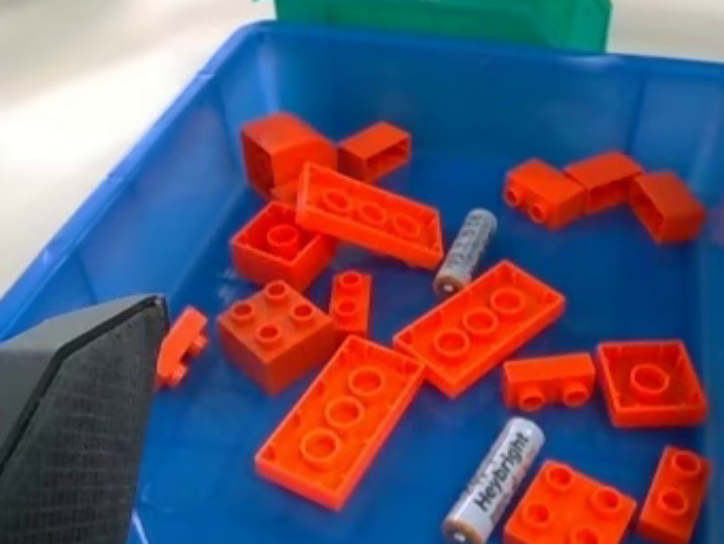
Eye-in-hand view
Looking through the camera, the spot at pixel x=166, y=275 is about 32.6 cm away.
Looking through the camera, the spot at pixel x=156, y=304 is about 10.1 cm away.
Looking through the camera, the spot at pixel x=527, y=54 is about 35.8 cm away.
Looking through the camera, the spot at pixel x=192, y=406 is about 28.8 cm away.
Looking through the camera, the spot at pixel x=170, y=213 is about 32.6 cm away.
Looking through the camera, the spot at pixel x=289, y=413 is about 26.9 cm away.
